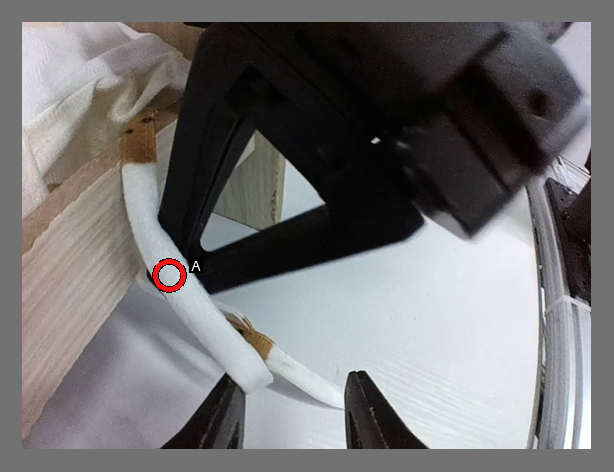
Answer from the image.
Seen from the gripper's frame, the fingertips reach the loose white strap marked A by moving 38 mm to the left, 40 mm up and 8 mm forward.
